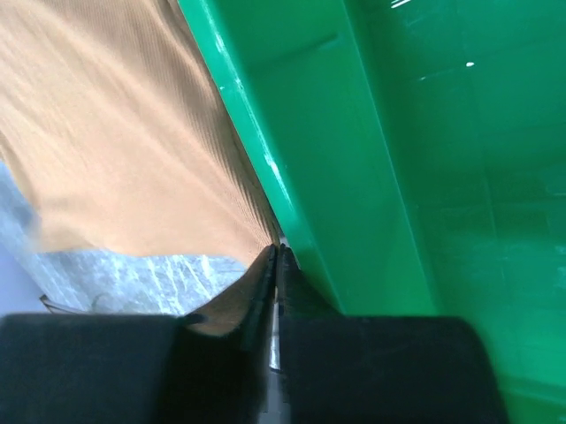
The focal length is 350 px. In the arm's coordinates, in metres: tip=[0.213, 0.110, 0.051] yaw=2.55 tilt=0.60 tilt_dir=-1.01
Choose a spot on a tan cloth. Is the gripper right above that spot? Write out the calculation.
Tan cloth: pixel (120, 146)
Going straight down, the gripper lands at: (321, 207)
Gap right in the picture ≈ -0.154 m
Gap up in the picture ≈ -0.004 m
Picture right, in the arm's axes = (cos(yaw), sin(yaw)) = (cos(2.55), sin(2.55)) = (-0.830, 0.558)
Picture up, in the arm's axes = (-sin(yaw), cos(yaw)) = (-0.558, -0.830)
Move = gap right · picture right + gap up · picture up = -0.154 · (-0.830, 0.558) + (-0.004) · (-0.558, -0.830) = (0.130, -0.083) m
Target = tip + move = (0.213, 0.110) + (0.130, -0.083) = (0.343, 0.027) m
Distance to move = √(0.130² + (-0.083)²) = 0.154 m
Lined up (within 0.02 m)? 0.154 ≥ 0.02, so no
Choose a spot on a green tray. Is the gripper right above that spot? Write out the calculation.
Green tray: pixel (400, 124)
Going straight down, the gripper lands at: (321, 207)
Gap right in the picture ≈ 0.031 m
Gap up in the picture ≈ 0.051 m
Picture right, in the arm's axes = (cos(yaw), sin(yaw)) = (cos(2.55), sin(2.55)) = (-0.830, 0.558)
Picture up, in the arm's axes = (-sin(yaw), cos(yaw)) = (-0.558, -0.830)
Move = gap right · picture right + gap up · picture up = 0.031 · (-0.830, 0.558) + 0.051 · (-0.558, -0.830) = (-0.054, -0.025) m
Target = tip + move = (0.213, 0.110) + (-0.054, -0.025) = (0.159, 0.085) m
Distance to move = √((-0.054)² + (-0.025)²) = 0.060 m
Lined up (within 0.02 m)? 0.060 ≥ 0.02, so no
